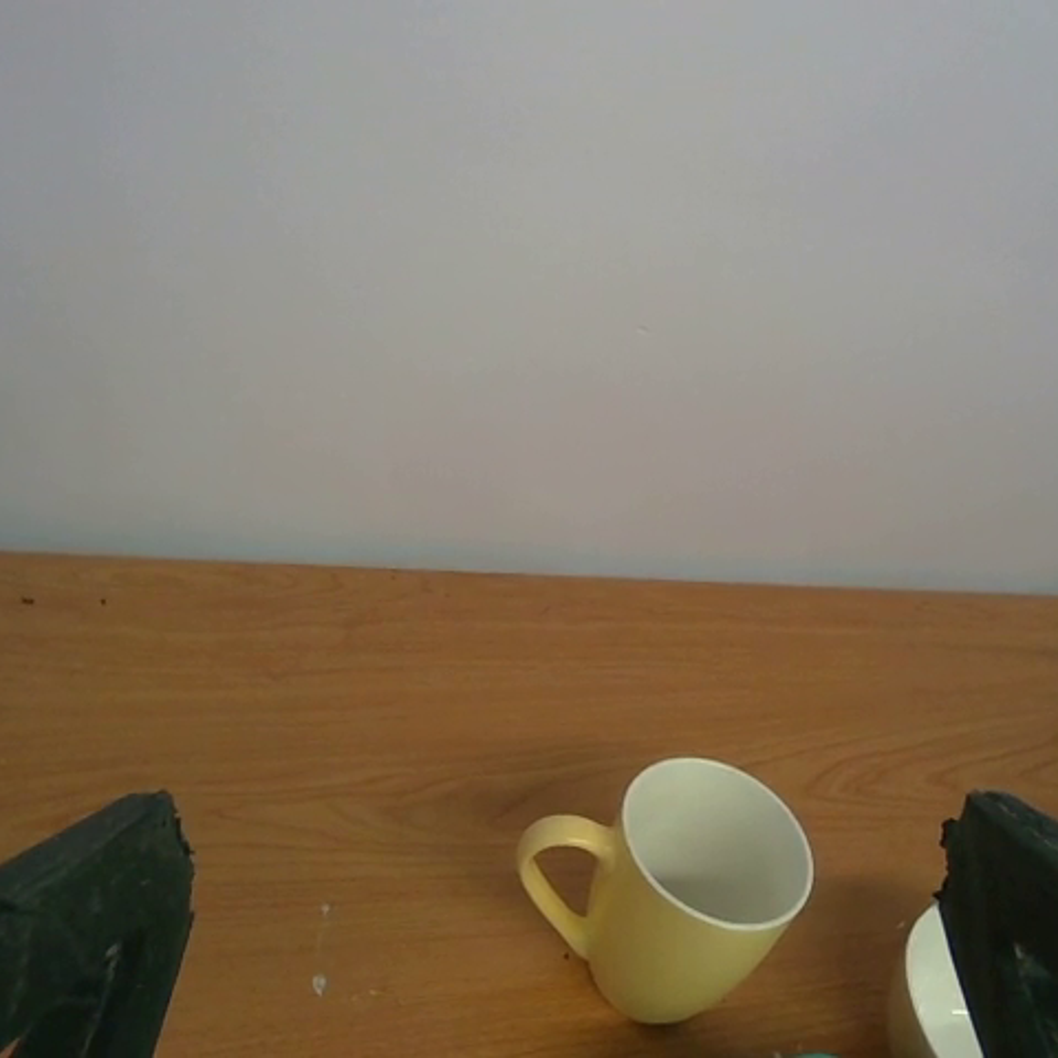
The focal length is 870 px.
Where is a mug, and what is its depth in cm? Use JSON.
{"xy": [704, 871], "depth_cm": 39.0}
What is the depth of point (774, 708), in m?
0.57
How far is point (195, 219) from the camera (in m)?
0.46
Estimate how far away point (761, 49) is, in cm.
46.1
